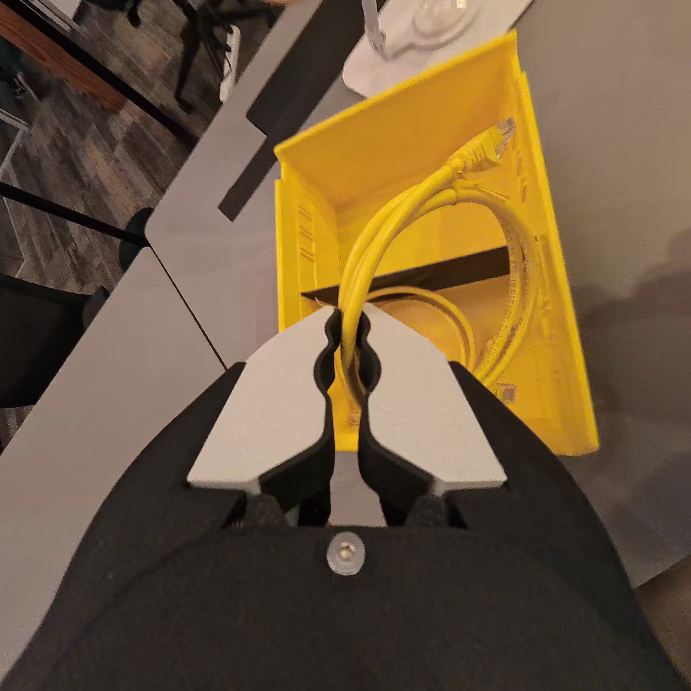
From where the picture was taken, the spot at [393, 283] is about 29.5 cm away.
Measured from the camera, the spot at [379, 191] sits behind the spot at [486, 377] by 18.8 cm.
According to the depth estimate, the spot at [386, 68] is 37.1 cm from the camera.
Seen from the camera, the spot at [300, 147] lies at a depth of 29.5 cm.
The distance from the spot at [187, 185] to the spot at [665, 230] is 62.2 cm.
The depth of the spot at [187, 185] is 53.0 cm.
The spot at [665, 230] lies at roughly 24.5 cm from the camera.
